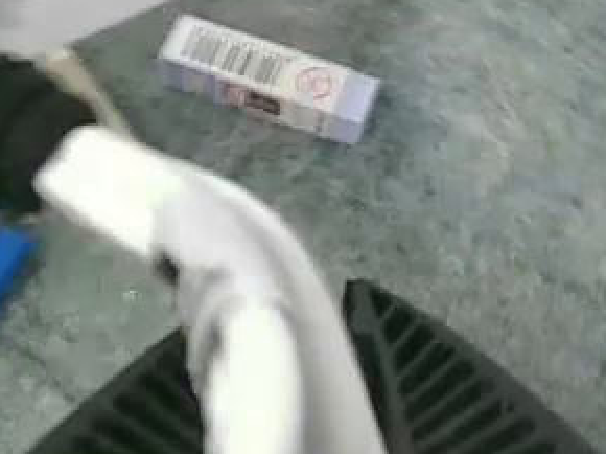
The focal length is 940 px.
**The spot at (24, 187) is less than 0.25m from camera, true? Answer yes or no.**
Yes.

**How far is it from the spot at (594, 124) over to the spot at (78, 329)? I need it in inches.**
Approximately 6.2in.

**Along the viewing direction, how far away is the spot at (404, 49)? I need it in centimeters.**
Approximately 28.2cm.

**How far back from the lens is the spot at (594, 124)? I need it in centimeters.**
Approximately 27.6cm.

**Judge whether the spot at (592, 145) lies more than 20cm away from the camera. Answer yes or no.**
Yes.

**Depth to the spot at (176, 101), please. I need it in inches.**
Approximately 10.7in.

